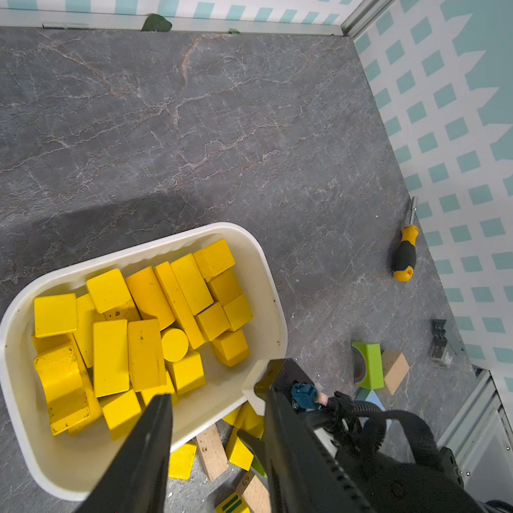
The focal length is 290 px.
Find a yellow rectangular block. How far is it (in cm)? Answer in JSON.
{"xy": [111, 364], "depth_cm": 26.0}
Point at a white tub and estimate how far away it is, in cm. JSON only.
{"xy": [68, 462], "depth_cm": 22.7}
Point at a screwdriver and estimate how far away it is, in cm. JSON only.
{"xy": [405, 255], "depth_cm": 49.9}
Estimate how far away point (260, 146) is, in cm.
42.4
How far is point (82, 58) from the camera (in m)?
0.327
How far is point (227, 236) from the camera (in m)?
0.310
